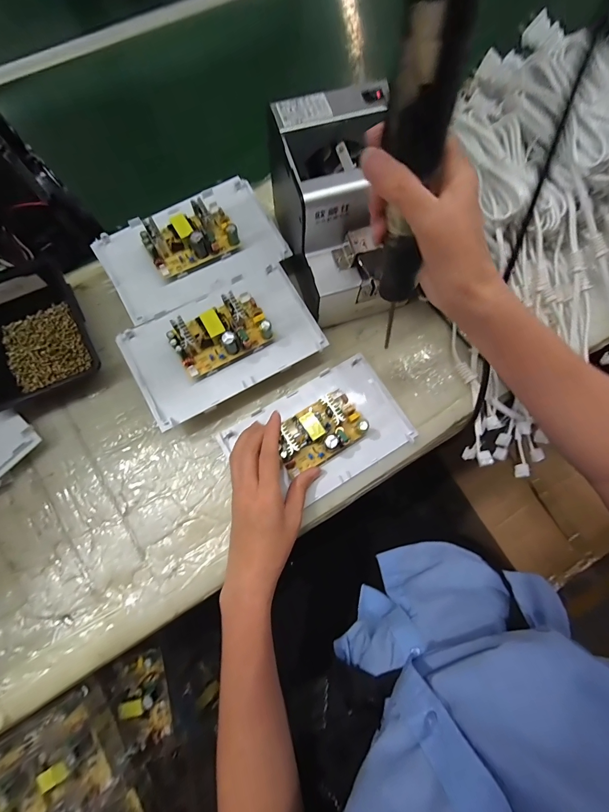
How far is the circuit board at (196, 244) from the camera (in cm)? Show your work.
Edge pixels: (149, 254), (229, 217)
Physical span: about 9.9 cm
Apparent span = sqrt((229 - 149)^2 + (254 - 217)^2) = 88 px
Focal length: about 340 px
Distance from the camera = focal length * physical span / apparent span = 340 * 9.9 / 88 = 38.2 cm
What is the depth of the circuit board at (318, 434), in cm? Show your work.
Edge pixels: (282, 462), (361, 413)
Physical span: about 10.0 cm
Apparent span = sqrt((361 - 282)^2 + (462 - 413)^2) = 93 px
Distance from the camera = focal length * physical span / apparent span = 340 * 10.0 / 93 = 36.6 cm
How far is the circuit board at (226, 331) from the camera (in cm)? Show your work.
Edge pixels: (177, 354), (261, 309)
Physical span: about 10.0 cm
Apparent span = sqrt((261 - 177)^2 + (354 - 309)^2) = 95 px
Distance from the camera = focal length * physical span / apparent span = 340 * 10.0 / 95 = 35.8 cm
